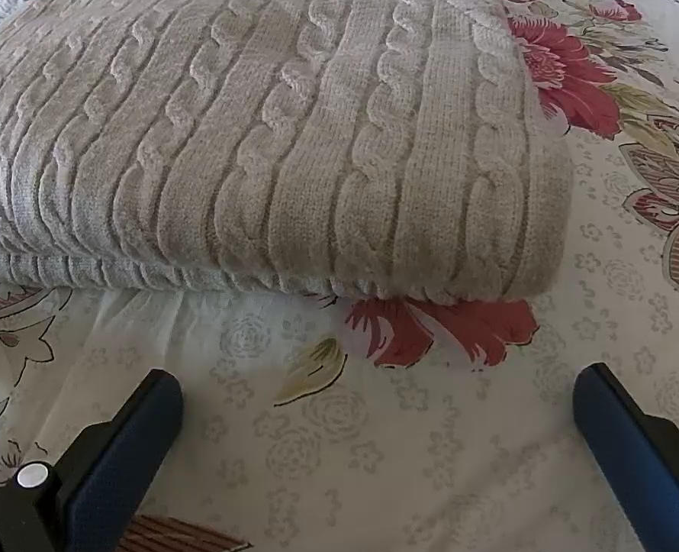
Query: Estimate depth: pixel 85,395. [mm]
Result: 115 mm
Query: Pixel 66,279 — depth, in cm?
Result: 13.1 cm
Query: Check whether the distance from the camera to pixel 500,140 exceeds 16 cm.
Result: No
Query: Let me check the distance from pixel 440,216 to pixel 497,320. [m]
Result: 0.043 m
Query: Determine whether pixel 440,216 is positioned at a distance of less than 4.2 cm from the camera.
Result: No
